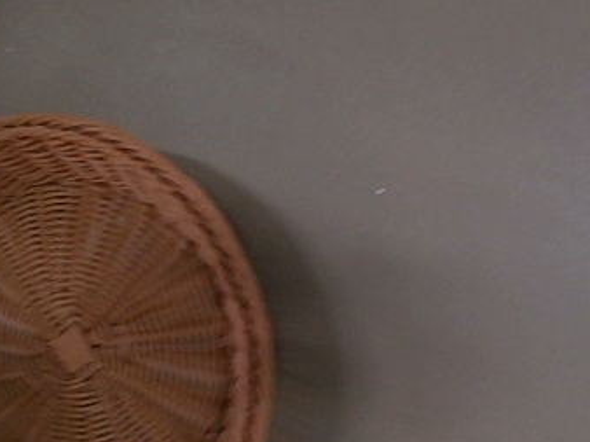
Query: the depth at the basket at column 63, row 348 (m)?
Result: Approx. 0.451 meters
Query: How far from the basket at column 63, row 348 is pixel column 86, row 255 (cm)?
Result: Approx. 6.5 centimeters
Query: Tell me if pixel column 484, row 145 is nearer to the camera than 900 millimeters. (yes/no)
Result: Yes
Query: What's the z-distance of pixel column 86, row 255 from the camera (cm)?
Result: Approx. 44.4 centimeters
